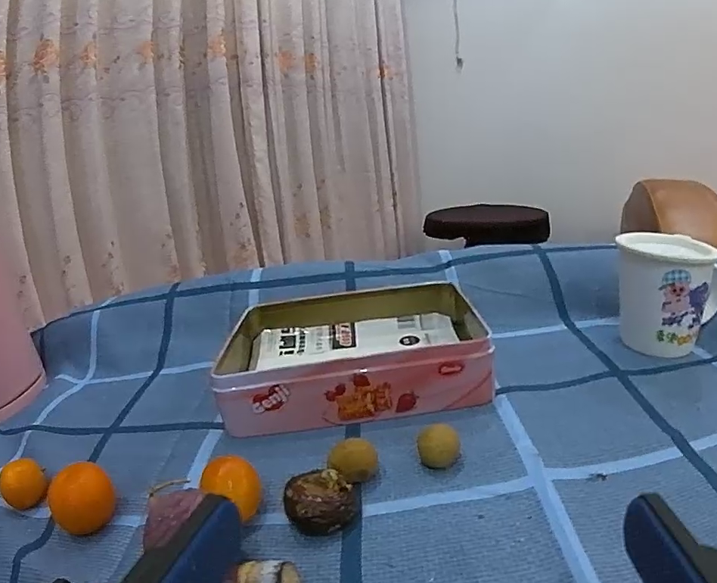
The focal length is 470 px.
Prompt: What depth would a depth sensor at the camera report for the open pink tin seen at x=354, y=372? Use cm.
Response: 30.3

Prompt: What depth would a depth sensor at the camera report for point x=706, y=68? Use cm.
Response: 171.7

Prompt: What depth would a depth sensor at the camera report for point x=400, y=383? Use cm.
Response: 30.5

Prompt: What depth would a depth sensor at the camera report for point x=172, y=300? Use cm.
Response: 50.6

Prompt: What depth would a depth sensor at the camera report for point x=593, y=534? Use cm.
Response: 18.0

Prompt: What depth would a depth sensor at the camera report for point x=628, y=82? Use cm.
Response: 198.4

Prompt: Which is closest to the camera between point x=80, y=230 and point x=139, y=444?
Response: point x=139, y=444

Prompt: From the open pink tin seen at x=354, y=372, how far is point x=139, y=444? Use cm.
Response: 18.1

